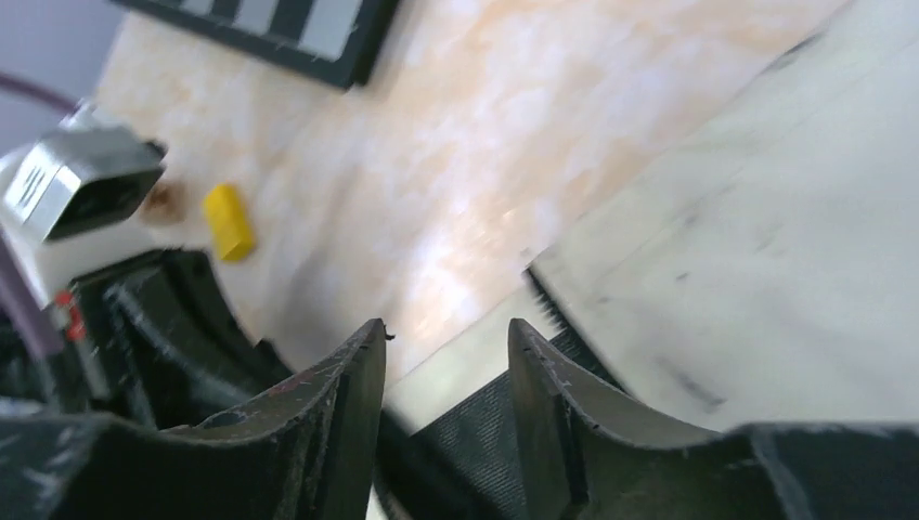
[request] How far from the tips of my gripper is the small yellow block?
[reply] 23.5 cm
